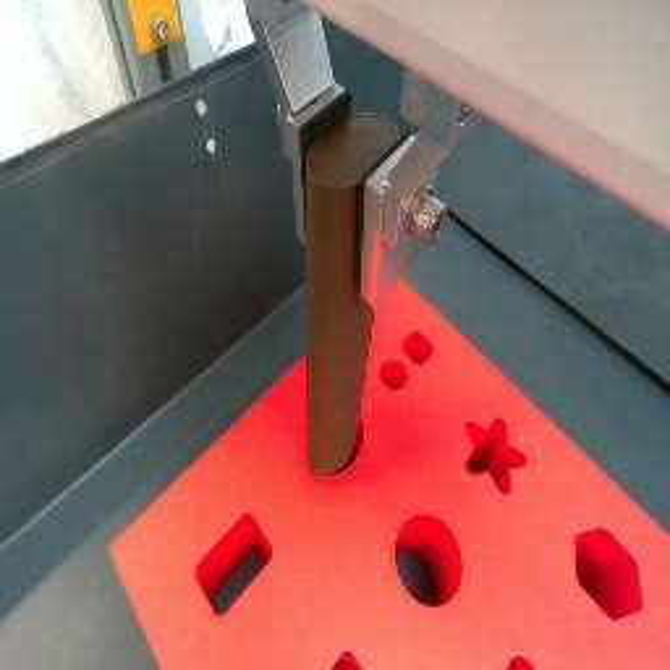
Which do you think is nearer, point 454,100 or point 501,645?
point 454,100

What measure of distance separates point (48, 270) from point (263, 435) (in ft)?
0.453

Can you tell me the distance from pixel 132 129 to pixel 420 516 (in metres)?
0.232

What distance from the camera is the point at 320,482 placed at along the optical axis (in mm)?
229

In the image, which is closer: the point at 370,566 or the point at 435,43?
the point at 435,43

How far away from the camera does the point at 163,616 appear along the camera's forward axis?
0.194 metres

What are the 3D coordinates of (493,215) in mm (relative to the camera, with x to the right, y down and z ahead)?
(160, -86, 393)

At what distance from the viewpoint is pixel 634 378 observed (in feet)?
1.101

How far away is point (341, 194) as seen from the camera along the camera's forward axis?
11.1cm

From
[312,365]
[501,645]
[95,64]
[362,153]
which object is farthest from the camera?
[95,64]

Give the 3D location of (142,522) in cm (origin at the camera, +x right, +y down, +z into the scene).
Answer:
(-9.8, 7.4, 21.4)

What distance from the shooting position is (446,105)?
9.9 cm

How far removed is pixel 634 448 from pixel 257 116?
33.4 centimetres

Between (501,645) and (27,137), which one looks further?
(27,137)

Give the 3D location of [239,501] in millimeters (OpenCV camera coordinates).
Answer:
(-48, 68, 222)

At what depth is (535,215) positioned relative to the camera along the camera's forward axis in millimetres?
373

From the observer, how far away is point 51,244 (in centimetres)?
22.2

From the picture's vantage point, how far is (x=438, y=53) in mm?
77

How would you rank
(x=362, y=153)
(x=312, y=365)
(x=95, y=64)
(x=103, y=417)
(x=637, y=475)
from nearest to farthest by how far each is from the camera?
(x=362, y=153) < (x=312, y=365) < (x=103, y=417) < (x=637, y=475) < (x=95, y=64)

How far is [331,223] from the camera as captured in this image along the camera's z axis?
4.64 inches

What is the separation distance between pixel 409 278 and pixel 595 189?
0.547 ft

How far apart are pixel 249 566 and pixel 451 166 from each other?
0.333 m

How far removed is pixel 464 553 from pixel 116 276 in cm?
23.6
